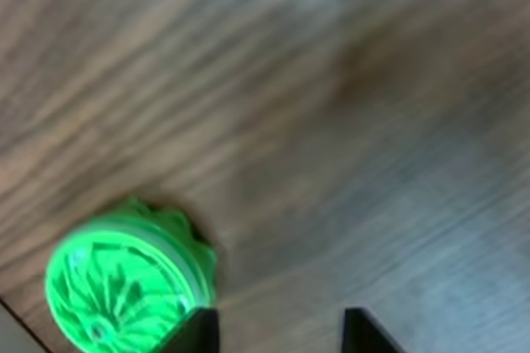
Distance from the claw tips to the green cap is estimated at 62 mm.
